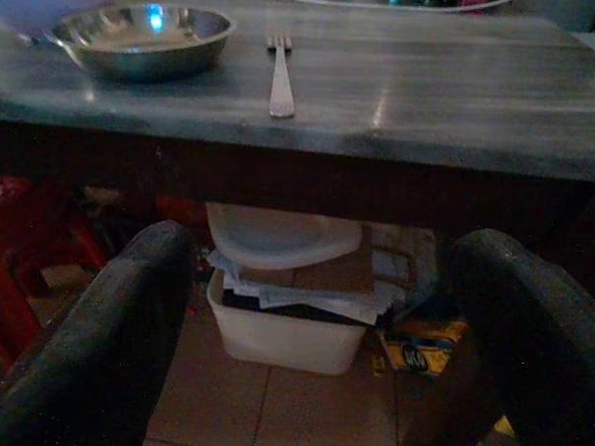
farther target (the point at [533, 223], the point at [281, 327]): point at [281, 327]
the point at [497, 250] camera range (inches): 3.4
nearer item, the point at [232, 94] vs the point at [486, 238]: point at [486, 238]
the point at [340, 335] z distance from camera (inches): 30.7
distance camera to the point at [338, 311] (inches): 29.6
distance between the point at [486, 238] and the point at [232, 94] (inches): 9.4
